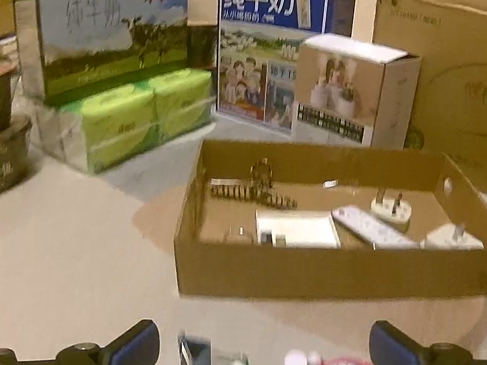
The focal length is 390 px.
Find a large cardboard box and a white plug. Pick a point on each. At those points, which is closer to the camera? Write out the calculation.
Large cardboard box: at (212, 266), depth: about 33.1 cm
White plug: at (391, 209), depth: about 45.7 cm
Depths: 33.1 < 45.7
Closer: large cardboard box
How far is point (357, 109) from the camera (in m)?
0.48
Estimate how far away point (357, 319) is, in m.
0.34
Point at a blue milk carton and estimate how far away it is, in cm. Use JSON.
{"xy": [268, 14], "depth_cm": 57.5}
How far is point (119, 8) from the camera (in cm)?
49.3
